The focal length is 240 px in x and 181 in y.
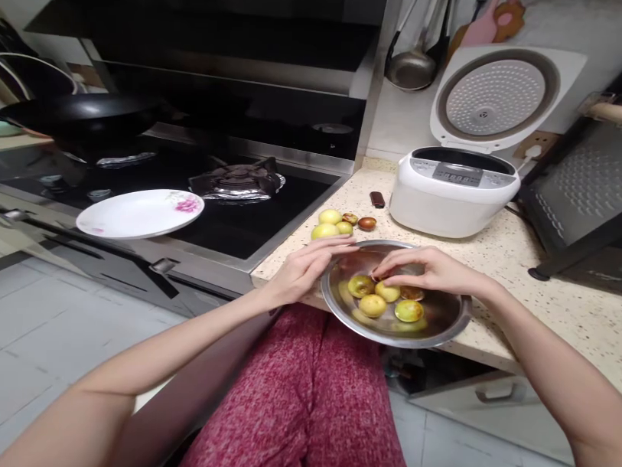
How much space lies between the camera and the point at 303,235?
0.478 meters

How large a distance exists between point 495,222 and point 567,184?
16.8 cm

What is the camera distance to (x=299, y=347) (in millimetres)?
495

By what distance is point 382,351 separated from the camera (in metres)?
0.793

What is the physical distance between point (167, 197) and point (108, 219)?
4.51 inches

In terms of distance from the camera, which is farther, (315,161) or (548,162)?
(315,161)

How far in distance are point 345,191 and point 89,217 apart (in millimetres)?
514

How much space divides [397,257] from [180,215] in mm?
435

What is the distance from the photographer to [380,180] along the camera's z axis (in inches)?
27.31

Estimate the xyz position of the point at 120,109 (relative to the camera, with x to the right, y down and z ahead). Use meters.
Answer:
(-0.511, -0.449, 0.695)

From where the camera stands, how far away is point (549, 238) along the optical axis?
0.417 metres

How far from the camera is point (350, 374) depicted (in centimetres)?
46.0

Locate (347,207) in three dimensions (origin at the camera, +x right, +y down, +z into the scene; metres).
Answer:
(0.089, -0.082, 0.564)

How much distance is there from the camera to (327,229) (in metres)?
0.435

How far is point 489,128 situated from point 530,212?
0.943 feet

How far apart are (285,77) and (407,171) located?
0.567 m

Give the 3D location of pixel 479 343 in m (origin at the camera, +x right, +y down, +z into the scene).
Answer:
(0.225, 0.194, 0.308)

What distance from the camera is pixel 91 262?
1.259m

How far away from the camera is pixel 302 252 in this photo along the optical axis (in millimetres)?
347
